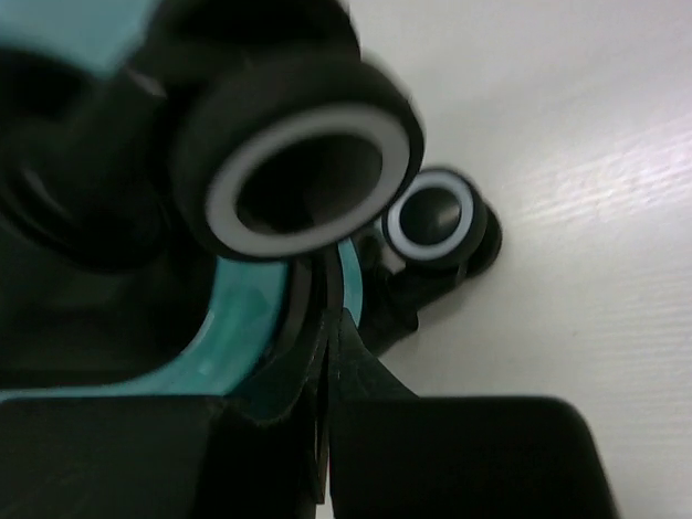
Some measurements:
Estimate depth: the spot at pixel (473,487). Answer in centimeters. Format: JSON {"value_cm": 2.9}
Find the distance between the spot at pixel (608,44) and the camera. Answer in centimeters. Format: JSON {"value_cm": 25.1}
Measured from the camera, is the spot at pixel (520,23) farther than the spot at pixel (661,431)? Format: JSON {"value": true}
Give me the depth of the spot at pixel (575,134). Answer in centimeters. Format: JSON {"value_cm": 24.8}
